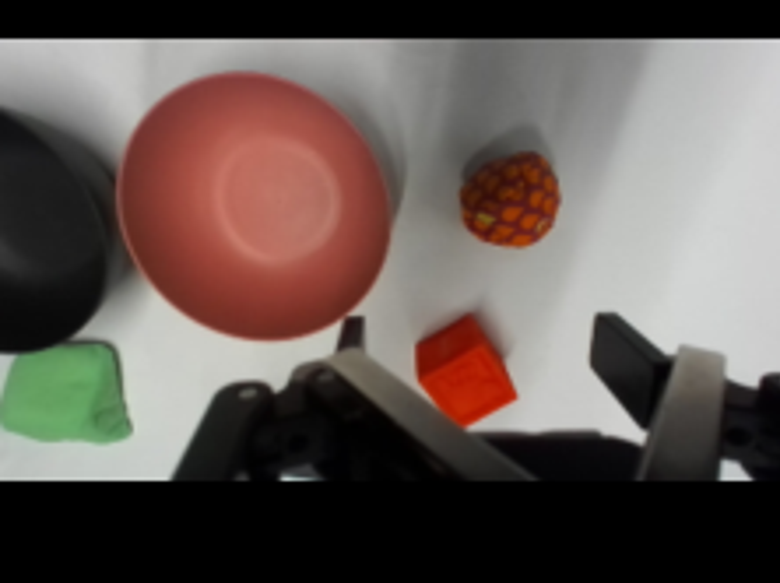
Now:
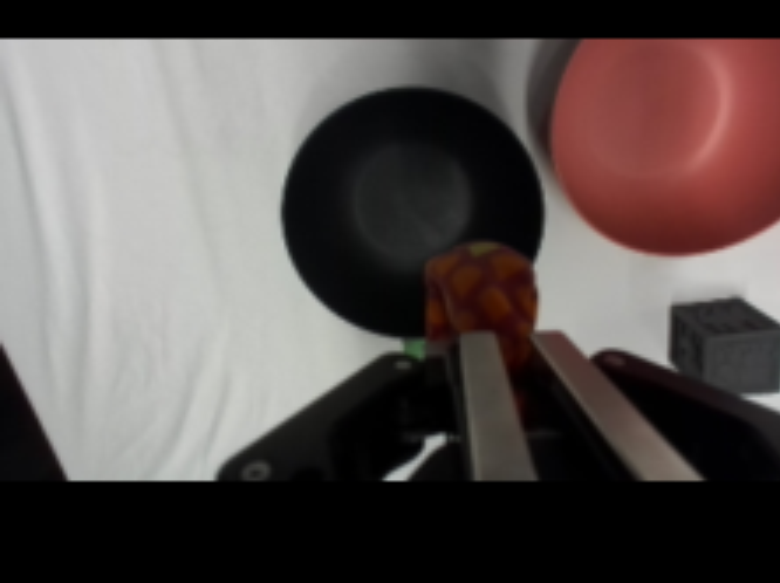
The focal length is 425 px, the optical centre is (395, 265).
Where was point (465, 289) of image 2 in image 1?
moved
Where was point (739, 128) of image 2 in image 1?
[347, 238]
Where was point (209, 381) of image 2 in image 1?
out of view
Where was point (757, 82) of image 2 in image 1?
[359, 203]
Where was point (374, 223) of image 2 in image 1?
[3, 221]
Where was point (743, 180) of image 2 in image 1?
[330, 286]
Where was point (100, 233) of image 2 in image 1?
out of view
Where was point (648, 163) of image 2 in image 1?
[275, 245]
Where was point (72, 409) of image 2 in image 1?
out of view
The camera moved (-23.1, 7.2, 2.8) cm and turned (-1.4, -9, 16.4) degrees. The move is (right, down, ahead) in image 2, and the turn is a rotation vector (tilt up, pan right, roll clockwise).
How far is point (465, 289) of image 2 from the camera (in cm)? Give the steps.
Match in image 1: it moved, so can't triangulate
Depth by eye ~ 12.8 cm
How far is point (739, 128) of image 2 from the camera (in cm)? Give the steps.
Match in image 1: (347, 238)
Lens distortion: small
With the camera's turn undone = (347, 238) rotated by (1.4, 9, -16.4) degrees = (406, 233)
Shift in x = 406 - 739 = -333 px
Pixels from centre = 406 - 395 = 11 px
Depth = (focal length * move right - pixels from centre * move ahead) / shift = (425 * (-23.1) - 11 * 2.8) / (-333) = (-9817.5 - 30.8) / (-333) = -9848.3 / (-333) = 29.6 cm
